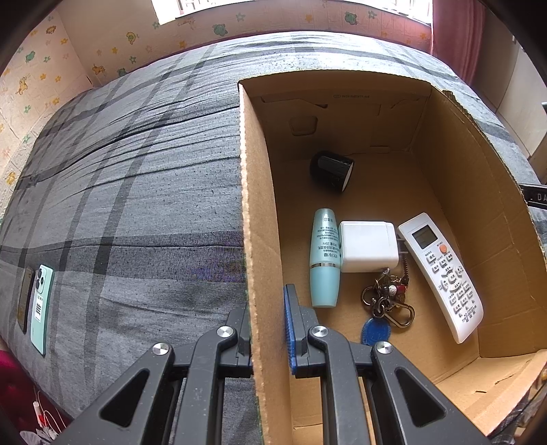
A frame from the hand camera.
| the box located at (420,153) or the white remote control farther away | box |
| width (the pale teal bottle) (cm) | 2.5 |
